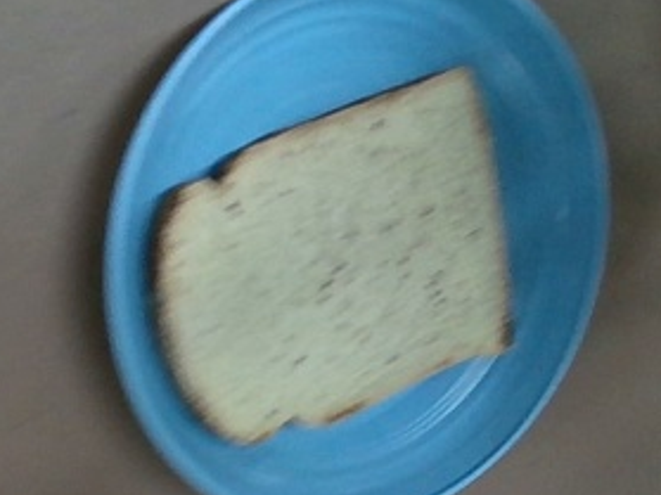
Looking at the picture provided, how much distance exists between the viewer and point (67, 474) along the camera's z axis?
294 millimetres

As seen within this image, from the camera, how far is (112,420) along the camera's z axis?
0.299m

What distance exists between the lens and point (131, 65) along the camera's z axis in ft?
0.942

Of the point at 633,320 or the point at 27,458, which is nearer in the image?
the point at 27,458

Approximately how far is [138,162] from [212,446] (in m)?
0.101

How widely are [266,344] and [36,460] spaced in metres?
0.085

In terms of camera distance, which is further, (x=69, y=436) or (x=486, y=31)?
(x=486, y=31)

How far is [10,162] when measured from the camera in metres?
0.271

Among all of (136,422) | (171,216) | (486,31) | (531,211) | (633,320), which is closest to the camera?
(171,216)

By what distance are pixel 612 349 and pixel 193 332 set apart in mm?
215

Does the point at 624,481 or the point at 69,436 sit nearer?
the point at 69,436

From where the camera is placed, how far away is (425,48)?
1.097 ft

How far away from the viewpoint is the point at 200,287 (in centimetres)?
28.9

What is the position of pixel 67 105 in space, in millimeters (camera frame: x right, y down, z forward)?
(-80, -43, 278)

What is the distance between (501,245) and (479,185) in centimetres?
3.6

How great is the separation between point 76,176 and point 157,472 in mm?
106

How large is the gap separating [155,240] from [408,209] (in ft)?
0.303

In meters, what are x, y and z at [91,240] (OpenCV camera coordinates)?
(-0.076, -0.002, 0.288)

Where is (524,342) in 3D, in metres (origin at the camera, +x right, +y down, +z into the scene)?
(0.076, 0.038, 0.372)

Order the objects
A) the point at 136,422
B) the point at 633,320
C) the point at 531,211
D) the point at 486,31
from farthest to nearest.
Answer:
the point at 633,320, the point at 531,211, the point at 486,31, the point at 136,422

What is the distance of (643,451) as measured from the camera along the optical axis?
0.447 meters

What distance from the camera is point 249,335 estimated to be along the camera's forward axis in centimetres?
30.2

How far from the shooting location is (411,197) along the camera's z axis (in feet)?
1.071
